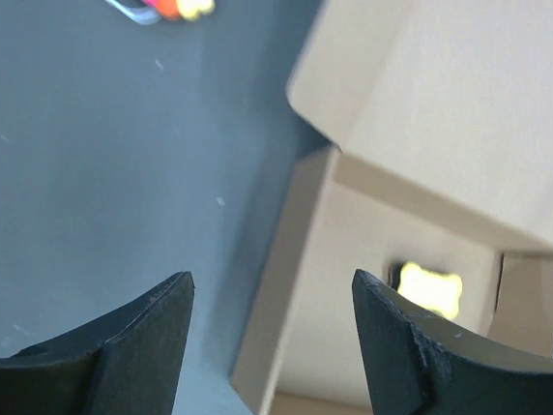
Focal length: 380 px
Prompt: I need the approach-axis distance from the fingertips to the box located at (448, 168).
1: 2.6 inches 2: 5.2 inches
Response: 2

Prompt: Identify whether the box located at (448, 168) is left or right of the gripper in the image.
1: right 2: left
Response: 1

